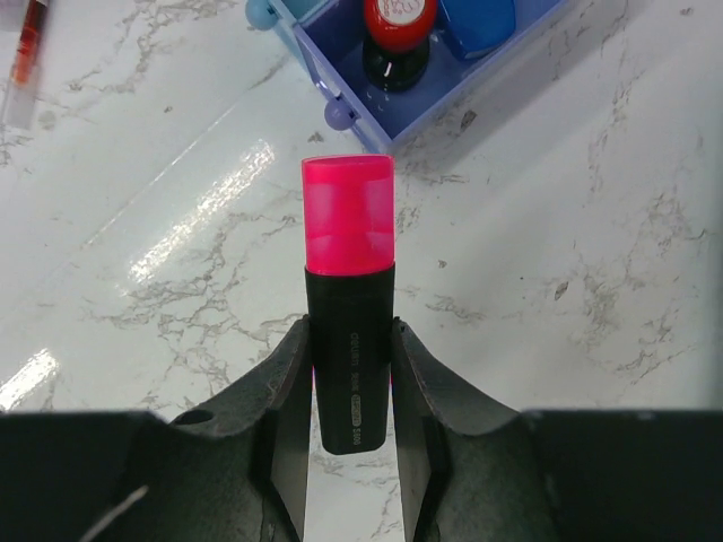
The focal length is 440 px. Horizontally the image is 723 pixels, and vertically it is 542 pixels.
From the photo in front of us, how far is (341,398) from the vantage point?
0.461 feet

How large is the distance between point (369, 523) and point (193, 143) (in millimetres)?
290

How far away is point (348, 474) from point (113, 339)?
191 mm

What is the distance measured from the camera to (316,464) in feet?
1.011

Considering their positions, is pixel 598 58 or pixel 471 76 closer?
pixel 471 76

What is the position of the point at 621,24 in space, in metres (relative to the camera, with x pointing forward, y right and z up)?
(0.281, 0.169, 0.159)

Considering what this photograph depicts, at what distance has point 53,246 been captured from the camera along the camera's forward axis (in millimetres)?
307

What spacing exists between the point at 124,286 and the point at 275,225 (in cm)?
11.5

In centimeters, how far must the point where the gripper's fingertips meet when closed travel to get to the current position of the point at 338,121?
14.9

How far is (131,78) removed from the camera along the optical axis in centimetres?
29.8

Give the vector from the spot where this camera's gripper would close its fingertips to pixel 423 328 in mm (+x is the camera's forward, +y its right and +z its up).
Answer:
(150, 45, -17)

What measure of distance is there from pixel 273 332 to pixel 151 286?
0.091 m

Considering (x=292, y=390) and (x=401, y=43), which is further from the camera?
(x=401, y=43)

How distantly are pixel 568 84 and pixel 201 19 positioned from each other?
0.809 ft

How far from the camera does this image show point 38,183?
30.5 centimetres

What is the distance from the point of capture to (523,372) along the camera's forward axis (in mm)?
298

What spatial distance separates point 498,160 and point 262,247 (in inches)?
6.60

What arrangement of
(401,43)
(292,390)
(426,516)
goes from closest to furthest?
(426,516) < (292,390) < (401,43)

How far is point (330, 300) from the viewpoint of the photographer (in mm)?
129

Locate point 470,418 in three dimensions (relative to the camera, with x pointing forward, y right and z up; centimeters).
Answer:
(7.1, 1.8, -2.4)

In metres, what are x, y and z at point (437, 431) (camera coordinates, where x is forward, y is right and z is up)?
(0.063, 0.011, -0.023)

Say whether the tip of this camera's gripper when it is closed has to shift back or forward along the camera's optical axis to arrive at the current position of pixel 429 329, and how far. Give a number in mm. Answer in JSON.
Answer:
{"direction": "forward", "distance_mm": 150}

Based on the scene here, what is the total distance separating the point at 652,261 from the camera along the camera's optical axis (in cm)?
28.9

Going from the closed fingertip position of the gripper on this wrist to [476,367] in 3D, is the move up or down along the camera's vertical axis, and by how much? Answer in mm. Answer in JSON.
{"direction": "down", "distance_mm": 44}

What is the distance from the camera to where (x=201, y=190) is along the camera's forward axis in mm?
300

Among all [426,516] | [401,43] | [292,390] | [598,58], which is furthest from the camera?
[598,58]

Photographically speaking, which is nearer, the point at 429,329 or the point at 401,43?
the point at 401,43
